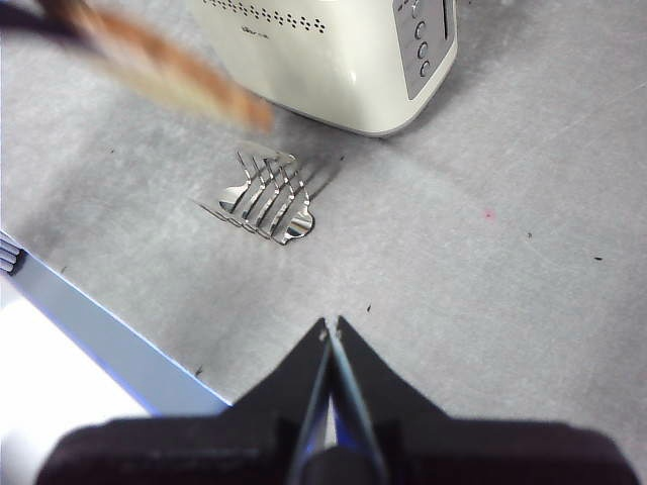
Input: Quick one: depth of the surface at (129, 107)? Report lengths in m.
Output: 0.582 m.
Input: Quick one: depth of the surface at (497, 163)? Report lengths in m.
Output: 0.414 m.
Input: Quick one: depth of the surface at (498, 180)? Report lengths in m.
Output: 0.407 m.
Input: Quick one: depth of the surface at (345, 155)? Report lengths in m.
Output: 0.463 m.
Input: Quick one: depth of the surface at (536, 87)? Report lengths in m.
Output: 0.438 m.
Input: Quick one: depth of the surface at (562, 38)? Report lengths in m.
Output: 0.454 m.
